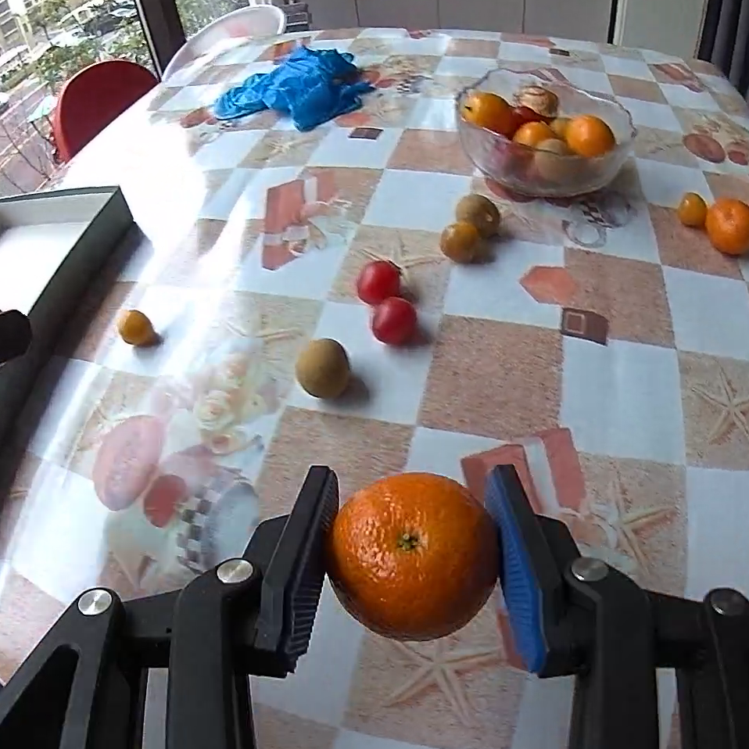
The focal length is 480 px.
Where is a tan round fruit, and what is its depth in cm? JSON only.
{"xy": [324, 370], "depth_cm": 20.9}
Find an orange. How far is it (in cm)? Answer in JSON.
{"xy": [410, 547], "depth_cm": 8.8}
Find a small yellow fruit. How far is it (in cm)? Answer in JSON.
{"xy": [137, 328], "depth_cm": 24.3}
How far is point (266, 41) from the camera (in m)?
0.570
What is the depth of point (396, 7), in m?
1.319
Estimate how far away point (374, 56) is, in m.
0.487
